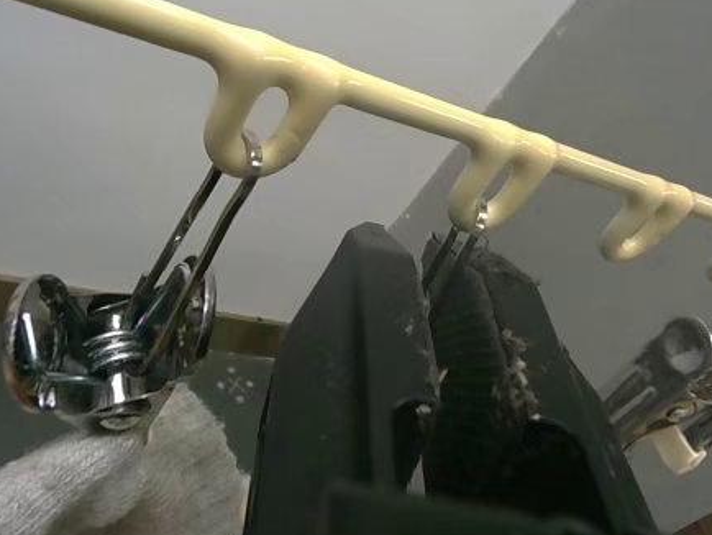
[request] From this vantage point, how far off is the silver clip at 456,256, in centimetres? Just the number.
[reply] 9.4
[request] Between the spot at 512,516 and the spot at 361,278, what's closest to the camera?
[reply] spot at 512,516
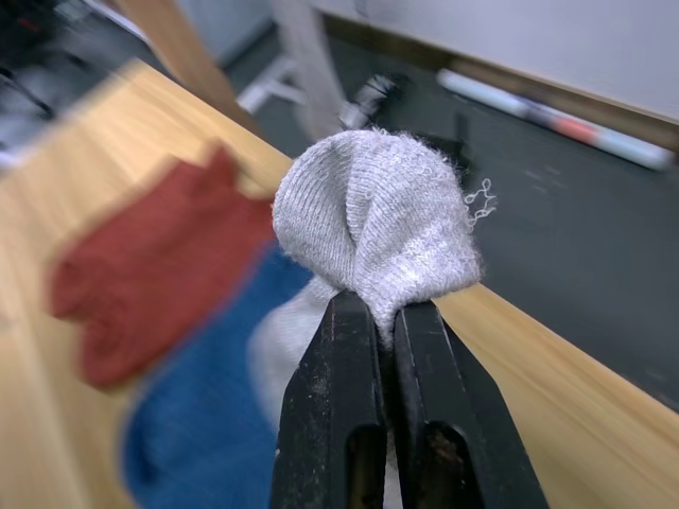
[request] From this vantage point, how far off is the sock at 371,223, in centimetres? Just the number.
[reply] 8.9
[request] Between the spot at 126,376 and the spot at 123,190, what's closest to the camera?
[reply] spot at 126,376
